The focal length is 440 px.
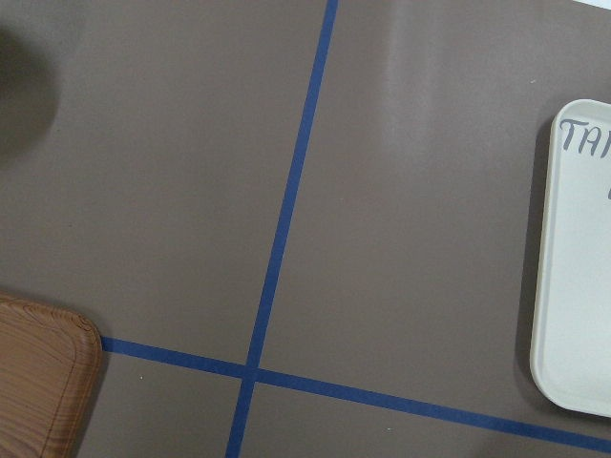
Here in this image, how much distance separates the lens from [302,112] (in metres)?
0.385

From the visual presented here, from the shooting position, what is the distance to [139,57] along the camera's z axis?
383 mm

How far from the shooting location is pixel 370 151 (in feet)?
1.256

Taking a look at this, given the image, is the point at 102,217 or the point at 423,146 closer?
the point at 102,217

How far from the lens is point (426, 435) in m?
0.340

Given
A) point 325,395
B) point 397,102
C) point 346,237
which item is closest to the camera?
point 325,395

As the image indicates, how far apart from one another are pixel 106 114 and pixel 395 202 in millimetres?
254

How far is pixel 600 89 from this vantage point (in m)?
0.413

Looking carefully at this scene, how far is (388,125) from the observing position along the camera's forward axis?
0.389m

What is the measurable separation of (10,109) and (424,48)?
0.362m

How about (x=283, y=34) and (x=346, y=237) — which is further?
(x=283, y=34)

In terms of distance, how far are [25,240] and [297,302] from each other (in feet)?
0.714

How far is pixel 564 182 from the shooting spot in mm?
388

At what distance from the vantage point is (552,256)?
1.224ft

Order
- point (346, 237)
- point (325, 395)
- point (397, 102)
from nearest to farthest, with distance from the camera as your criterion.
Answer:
point (325, 395), point (346, 237), point (397, 102)

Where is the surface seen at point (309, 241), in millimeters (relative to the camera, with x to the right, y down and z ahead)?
(3, 8, 363)

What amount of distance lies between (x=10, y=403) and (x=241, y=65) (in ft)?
1.035

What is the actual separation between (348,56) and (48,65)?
10.20 inches

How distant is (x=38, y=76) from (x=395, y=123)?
0.307m

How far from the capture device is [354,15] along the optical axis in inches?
16.07

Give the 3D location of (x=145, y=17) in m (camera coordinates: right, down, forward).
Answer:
(-0.142, -0.189, 0.391)

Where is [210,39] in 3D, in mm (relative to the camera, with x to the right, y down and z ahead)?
(-84, -170, 392)

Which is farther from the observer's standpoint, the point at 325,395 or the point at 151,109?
the point at 151,109
